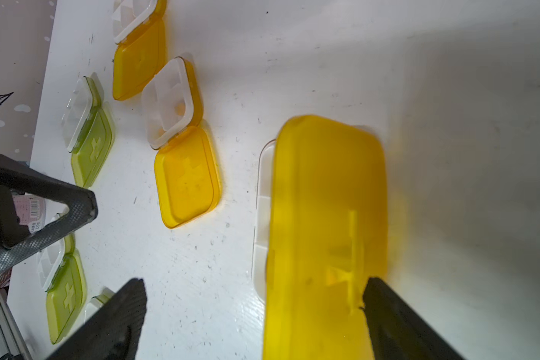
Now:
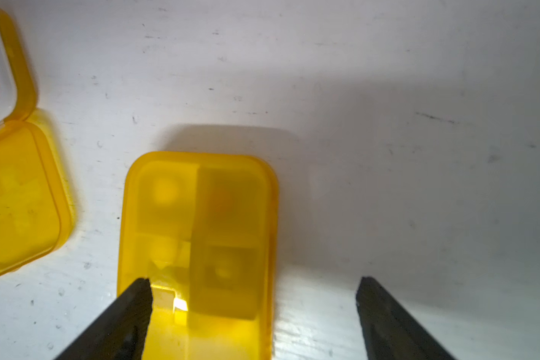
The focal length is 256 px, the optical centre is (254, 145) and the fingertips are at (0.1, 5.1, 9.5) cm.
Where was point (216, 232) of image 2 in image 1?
[313, 192]
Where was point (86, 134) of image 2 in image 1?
[229, 133]
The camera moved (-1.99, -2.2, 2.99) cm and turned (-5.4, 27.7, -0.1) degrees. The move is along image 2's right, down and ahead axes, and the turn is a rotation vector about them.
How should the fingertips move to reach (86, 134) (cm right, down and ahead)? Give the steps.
In image 1: (229, 133)
Lens distortion: small
Corrected for the turn = (229, 133) rotated by (5.4, -27.7, 0.1) degrees = (85, 103)
Disparity in y = 103 − 134 = -31 px
Pixels from centre = 103 − 145 = -42 px
Depth = (focal length × move down − pixels from centre × move ahead) ÷ disparity = (256 × (-2.2) − (-42) × 2.99) ÷ (-31) = (-563.2 − (-125.58)) ÷ (-31) = -437.62 ÷ (-31) = 14.1 cm
Right of the camera = (x − centre x) × depth ÷ focal length = (86 − 254) × 14.1 ÷ 256 = -9.3 cm
Down from the camera = (y − centre y) × depth ÷ focal length = (134 − 145) × 14.1 ÷ 256 = -0.6 cm
Offset = (right, down, depth) − fingertips = (-9.3, -0.6, 14.1) − (0.1, 5.1, 9.5) = (-9.4, -5.7, 4.6) cm
Is that point where the fingertips would close? no
